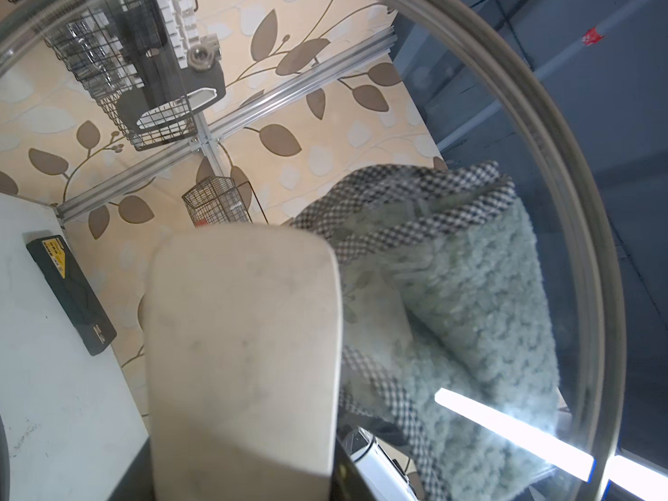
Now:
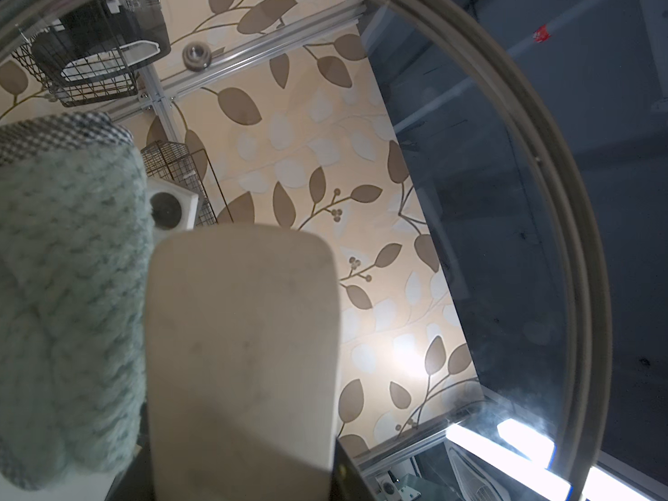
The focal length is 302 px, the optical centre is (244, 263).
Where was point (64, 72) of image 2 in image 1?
[141, 121]
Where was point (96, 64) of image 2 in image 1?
[167, 111]
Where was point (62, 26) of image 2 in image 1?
[142, 84]
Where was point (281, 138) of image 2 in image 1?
[322, 165]
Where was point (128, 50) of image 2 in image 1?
[192, 97]
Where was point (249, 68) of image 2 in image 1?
[287, 105]
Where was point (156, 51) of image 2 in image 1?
[214, 95]
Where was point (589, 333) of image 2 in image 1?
moved
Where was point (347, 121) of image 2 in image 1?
[386, 143]
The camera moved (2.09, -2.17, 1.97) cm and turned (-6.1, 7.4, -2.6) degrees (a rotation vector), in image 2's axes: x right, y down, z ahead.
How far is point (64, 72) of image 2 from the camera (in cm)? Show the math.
In image 1: (141, 121)
Lens distortion: small, but non-square pixels can throw off triangulation
Depth by eye ≈ 30.2 cm
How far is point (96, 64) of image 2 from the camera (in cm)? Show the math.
In image 1: (167, 111)
Lens distortion: small, but non-square pixels can throw off triangulation
Depth by eye ≈ 30.6 cm
